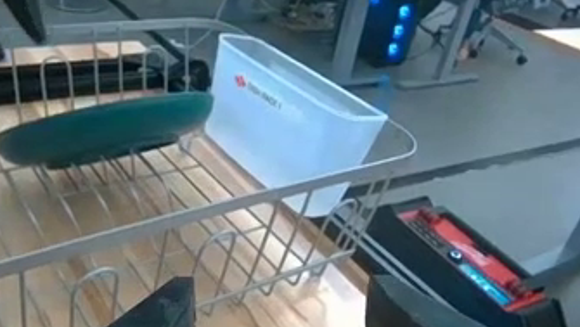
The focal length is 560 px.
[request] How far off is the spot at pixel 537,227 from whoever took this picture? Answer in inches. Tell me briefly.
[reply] Maybe 89.8 inches.
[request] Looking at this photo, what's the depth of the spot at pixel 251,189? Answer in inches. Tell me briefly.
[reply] About 23.4 inches from the camera.
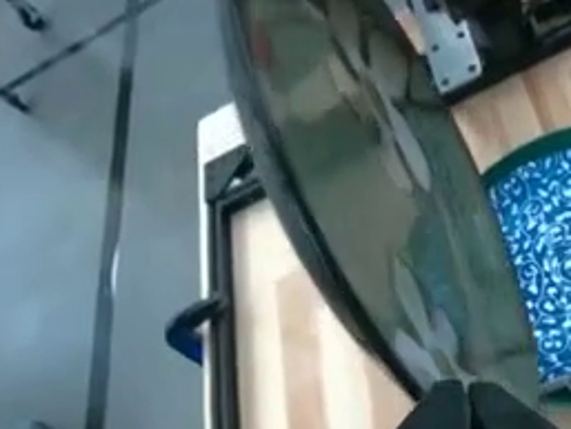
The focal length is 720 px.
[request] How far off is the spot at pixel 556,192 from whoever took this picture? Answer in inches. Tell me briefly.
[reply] Maybe 23.1 inches.
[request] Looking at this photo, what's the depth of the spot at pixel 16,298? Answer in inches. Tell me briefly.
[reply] About 101.8 inches from the camera.
